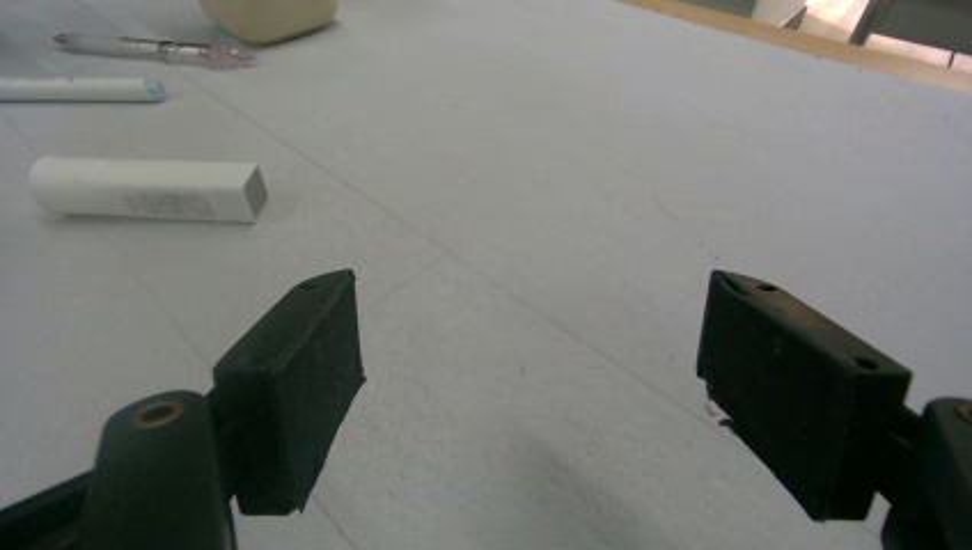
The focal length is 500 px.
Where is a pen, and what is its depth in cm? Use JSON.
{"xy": [216, 56], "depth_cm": 32.1}
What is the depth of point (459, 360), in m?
0.166
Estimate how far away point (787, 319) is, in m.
0.078
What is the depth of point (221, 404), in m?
0.066
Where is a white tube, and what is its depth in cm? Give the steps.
Location: (173, 189)
Edge pixels: (147, 216), (149, 161)
Size in pixels = √((149 - 147)² + (216 - 161)²) = 55 px
True size ≈ 2.3 cm
Depth = focal length · true size / size in pixels = 500 · 2.3 / 55 = 20.9 cm
